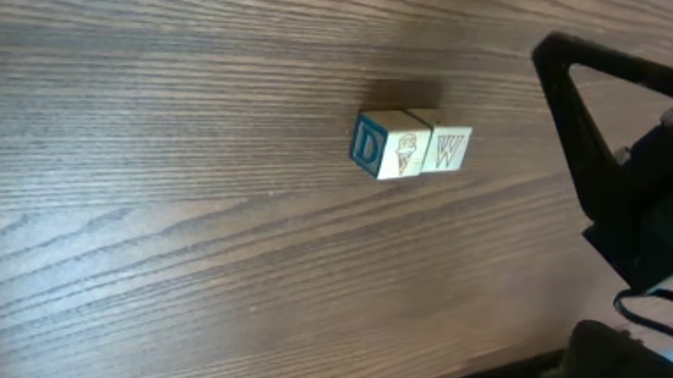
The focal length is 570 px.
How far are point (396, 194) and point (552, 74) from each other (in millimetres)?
148

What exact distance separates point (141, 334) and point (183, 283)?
0.129 ft

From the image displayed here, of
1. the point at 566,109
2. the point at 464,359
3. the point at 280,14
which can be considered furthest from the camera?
the point at 464,359

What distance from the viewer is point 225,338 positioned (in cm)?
36.2

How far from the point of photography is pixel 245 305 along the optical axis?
0.358 metres

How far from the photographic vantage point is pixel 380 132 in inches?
12.39

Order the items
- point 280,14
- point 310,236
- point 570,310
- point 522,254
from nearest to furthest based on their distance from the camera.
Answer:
point 280,14, point 310,236, point 522,254, point 570,310

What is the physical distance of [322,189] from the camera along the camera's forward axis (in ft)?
1.136

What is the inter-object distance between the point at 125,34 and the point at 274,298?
0.196m

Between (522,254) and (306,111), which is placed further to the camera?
(522,254)

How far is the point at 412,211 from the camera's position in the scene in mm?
399

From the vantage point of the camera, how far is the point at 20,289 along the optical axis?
270 millimetres

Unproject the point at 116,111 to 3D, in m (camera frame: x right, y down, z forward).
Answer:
(-0.102, -0.036, 0.254)

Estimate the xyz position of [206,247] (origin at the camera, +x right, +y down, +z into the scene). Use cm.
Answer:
(-7.4, 3.3, 32.0)

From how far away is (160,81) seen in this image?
25.8cm

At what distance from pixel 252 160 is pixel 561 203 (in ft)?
0.956

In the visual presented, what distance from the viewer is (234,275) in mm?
342

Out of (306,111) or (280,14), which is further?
(306,111)

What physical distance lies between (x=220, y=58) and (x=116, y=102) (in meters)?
0.054

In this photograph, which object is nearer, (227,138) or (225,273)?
(227,138)

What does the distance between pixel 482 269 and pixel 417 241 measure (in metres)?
0.088

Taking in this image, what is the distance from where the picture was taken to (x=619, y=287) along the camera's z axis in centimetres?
62.3

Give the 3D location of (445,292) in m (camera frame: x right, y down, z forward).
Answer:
(0.082, 0.080, 0.466)
